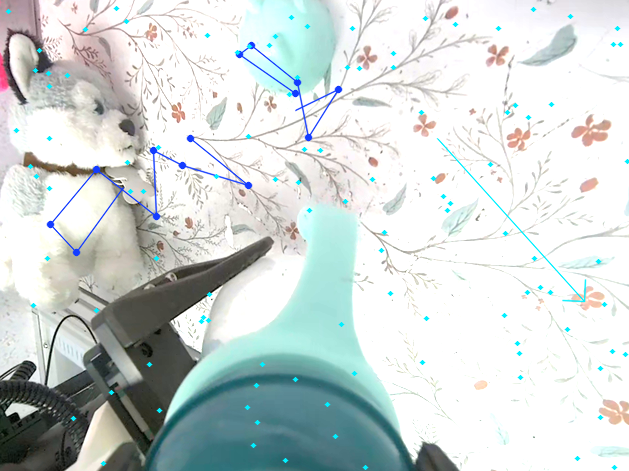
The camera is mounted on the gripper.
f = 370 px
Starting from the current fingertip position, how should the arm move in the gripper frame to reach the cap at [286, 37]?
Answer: 0.1 in to the right, 3.9 in up, 8.8 in forward.
